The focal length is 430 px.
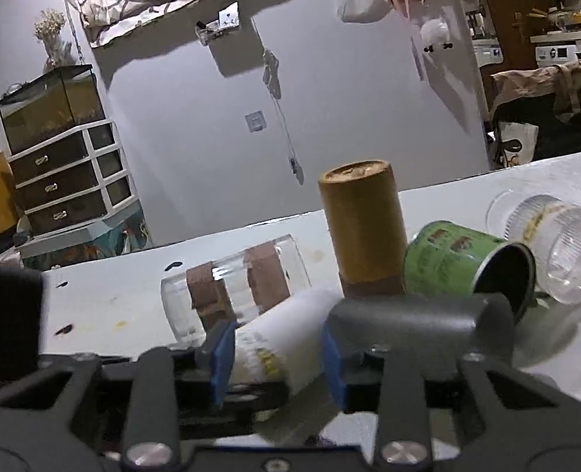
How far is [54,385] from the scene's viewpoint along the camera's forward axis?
7.9 cm

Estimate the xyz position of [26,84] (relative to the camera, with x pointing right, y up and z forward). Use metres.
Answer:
(-0.854, 0.487, 1.157)

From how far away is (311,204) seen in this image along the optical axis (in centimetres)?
136.9

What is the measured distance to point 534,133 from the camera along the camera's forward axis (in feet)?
3.612

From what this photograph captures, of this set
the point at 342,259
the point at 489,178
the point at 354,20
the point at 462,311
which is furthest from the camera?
the point at 354,20

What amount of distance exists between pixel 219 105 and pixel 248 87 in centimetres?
11.2

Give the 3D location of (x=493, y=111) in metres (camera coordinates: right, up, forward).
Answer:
(0.617, 0.372, 1.176)

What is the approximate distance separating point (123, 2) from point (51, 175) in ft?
1.954

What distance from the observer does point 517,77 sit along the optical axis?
1.084 m

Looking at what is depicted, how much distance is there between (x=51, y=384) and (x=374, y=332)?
21.5 cm

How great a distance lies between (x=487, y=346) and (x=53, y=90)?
1.353 metres

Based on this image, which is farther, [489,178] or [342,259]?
[489,178]

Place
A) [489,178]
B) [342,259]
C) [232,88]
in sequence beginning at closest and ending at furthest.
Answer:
[342,259] < [489,178] < [232,88]

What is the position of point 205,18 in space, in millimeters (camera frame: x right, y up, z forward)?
(-259, 665, 1193)

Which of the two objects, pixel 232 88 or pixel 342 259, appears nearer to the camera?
pixel 342 259

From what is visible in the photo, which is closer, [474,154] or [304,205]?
[474,154]

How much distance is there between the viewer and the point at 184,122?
52.45 inches

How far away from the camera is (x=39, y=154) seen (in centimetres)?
119.3

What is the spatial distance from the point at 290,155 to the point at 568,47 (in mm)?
2169

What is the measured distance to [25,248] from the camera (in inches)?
48.58

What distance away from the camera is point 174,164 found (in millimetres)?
1387

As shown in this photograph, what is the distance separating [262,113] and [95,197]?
0.572m

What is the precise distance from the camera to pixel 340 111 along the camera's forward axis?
1250mm
